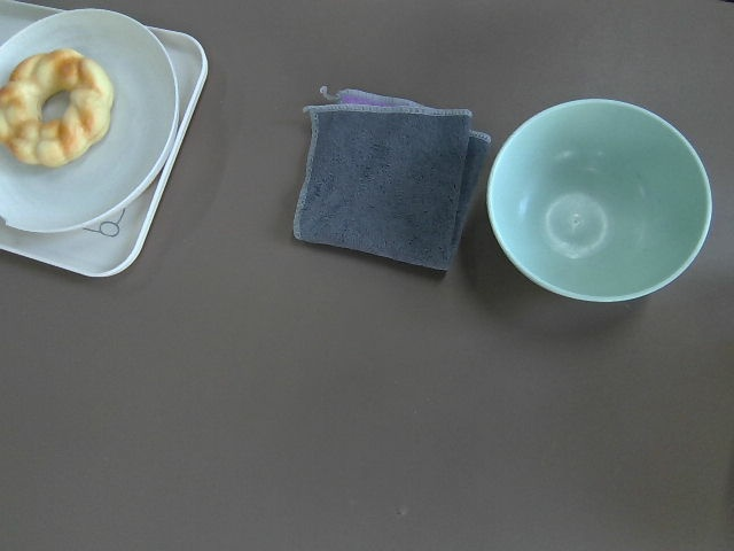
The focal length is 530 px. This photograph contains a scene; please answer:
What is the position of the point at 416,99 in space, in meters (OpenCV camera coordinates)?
(0.039, -0.140, 0.425)

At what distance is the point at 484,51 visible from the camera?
0.426 m

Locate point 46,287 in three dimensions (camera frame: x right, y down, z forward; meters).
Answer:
(-0.265, 0.011, 0.436)

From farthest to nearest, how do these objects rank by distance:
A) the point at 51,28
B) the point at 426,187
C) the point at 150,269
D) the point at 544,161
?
the point at 51,28 → the point at 150,269 → the point at 426,187 → the point at 544,161

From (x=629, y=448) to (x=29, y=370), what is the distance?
451 mm

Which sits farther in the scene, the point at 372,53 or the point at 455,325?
the point at 372,53

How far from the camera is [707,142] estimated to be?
1.266 feet

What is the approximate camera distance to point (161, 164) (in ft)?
1.387

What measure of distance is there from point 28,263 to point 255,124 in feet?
0.732

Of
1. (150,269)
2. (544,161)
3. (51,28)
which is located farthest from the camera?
(51,28)

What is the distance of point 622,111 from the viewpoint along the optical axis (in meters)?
0.348

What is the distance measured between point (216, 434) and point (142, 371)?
0.078 m

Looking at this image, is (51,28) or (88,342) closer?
(88,342)

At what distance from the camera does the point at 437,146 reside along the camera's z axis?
1.331 feet

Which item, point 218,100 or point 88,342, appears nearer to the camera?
point 88,342

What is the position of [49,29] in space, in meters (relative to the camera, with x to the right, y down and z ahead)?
(-0.279, -0.214, 0.462)

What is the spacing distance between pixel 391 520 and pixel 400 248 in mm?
189

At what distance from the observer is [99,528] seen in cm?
38.8

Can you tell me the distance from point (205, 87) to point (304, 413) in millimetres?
286

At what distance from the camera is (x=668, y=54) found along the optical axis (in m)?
0.404

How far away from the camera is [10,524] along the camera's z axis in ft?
1.306

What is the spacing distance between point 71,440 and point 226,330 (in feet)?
0.477

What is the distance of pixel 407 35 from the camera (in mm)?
439
